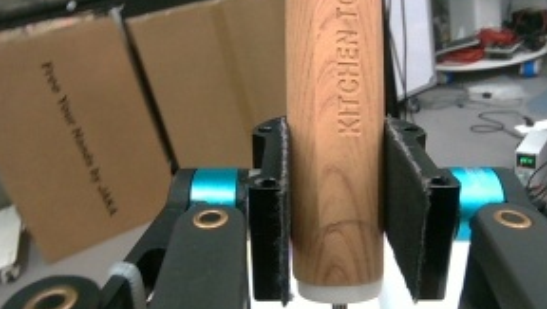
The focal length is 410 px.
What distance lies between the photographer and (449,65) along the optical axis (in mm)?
2693

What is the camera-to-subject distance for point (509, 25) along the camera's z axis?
2853 millimetres

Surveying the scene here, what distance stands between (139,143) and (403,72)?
1.558 m

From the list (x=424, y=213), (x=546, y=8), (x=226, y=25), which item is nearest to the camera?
(x=424, y=213)

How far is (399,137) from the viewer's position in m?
0.093

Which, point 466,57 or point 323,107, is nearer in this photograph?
point 323,107

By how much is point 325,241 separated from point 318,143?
24mm

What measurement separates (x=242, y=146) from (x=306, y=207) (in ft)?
6.484

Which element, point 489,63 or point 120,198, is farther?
point 489,63

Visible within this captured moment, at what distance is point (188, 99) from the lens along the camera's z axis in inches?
75.02

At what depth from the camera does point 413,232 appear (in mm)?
83

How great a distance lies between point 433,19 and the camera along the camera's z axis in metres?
2.791

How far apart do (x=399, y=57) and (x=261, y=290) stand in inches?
98.53

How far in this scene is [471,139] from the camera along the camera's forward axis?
79.57 inches

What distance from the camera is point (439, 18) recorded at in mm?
2879

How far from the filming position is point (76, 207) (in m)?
1.860

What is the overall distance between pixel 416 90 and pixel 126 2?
198.1 centimetres

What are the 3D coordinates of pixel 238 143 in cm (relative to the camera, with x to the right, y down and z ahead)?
(-17.1, -5.8, 205.5)

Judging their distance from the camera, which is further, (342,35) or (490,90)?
(490,90)

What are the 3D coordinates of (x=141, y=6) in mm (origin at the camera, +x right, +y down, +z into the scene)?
(-599, -676, 1880)

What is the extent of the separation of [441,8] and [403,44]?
792mm

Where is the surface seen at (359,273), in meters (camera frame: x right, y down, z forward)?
(0.021, 0.028, 0.098)

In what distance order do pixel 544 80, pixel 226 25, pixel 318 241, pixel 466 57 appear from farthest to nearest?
pixel 466 57
pixel 544 80
pixel 226 25
pixel 318 241
